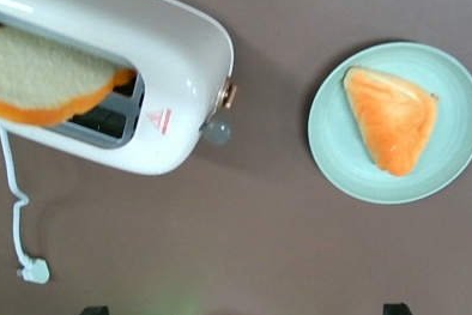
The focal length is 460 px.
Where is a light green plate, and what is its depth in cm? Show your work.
Location: (340, 156)
Edges: (395, 42), (395, 203)
Size in the image = 203 - 42 = 161 px
Actual size ≈ 20.1 cm
Depth = focal length · actual size / size in the image = 460 · 20.1 / 161 = 57.4 cm
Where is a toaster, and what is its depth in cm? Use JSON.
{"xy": [144, 129], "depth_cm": 40.1}
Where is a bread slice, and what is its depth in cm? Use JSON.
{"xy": [18, 76], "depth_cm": 34.2}
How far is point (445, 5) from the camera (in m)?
0.503
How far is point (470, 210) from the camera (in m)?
0.603
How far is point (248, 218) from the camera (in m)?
0.631
